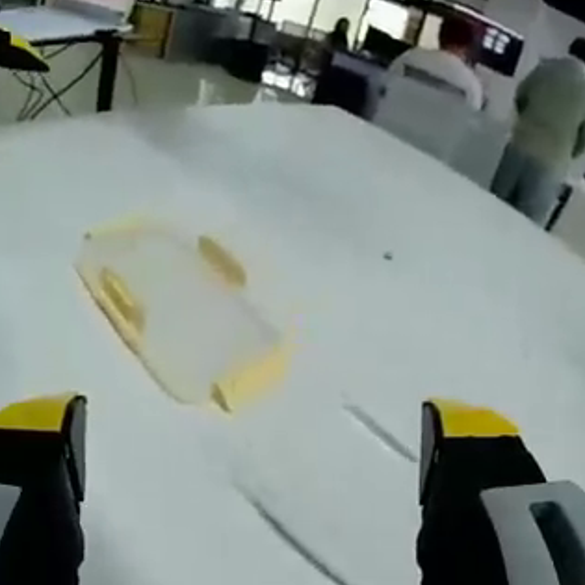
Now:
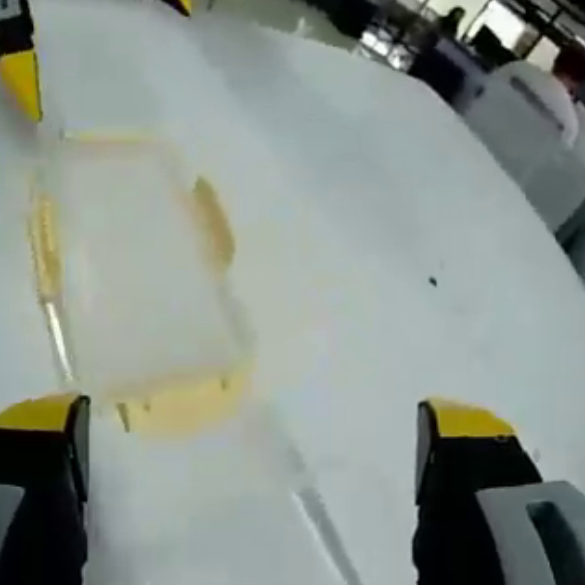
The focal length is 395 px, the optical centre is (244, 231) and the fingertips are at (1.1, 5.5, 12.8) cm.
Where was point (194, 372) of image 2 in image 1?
[247, 365]
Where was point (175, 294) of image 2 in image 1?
[216, 316]
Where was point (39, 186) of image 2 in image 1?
[89, 270]
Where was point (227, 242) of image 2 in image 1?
[238, 272]
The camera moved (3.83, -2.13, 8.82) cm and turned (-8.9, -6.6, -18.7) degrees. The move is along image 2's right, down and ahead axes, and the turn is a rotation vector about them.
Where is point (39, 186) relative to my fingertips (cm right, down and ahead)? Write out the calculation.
Match in image 1: (89, 270)
Lens distortion: too large to triangulate
Estimated depth ≈ 22.5 cm
Right of the camera ≈ -13.0 cm
Down from the camera ≈ -2.8 cm
From the fingertips = (right, down, depth) - fingertips = (-13.0, -2.8, 22.5) - (1.1, 5.5, 12.8) = (-14.1, -8.3, 9.7) cm
Would the fingertips close on that exact spot? no
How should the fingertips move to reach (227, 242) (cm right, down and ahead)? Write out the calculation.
Match in image 1: (238, 272)
Lens distortion: small
Corrected for the turn = (238, 272) rotated by (8.9, 6.6, 18.7) degrees = (280, 215)
Shift in x = 280 - 227 = 53 px
Pixels from centre = 280 - 244 = 36 px
Depth = (focal length * move right - pixels from centre * move ahead) / shift = (395 * 3.83 - 36 * 8.82) / 53 = (1512.85 - 317.52) / 53 = 1195.33 / 53 = 22.6 cm
Right of the camera = (x - centre x) * depth / focal length = (227 - 244) * 22.6 / 395 = -1.0 cm
Down from the camera = (y - centre y) * depth / focal length = (242 - 231) * 22.6 / 395 = 0.6 cm
From the fingertips = (right, down, depth) - fingertips = (-1.0, 0.6, 22.6) - (1.1, 5.5, 12.8) = (-2.1, -4.9, 9.8) cm
Would the fingertips close on that exact spot? no
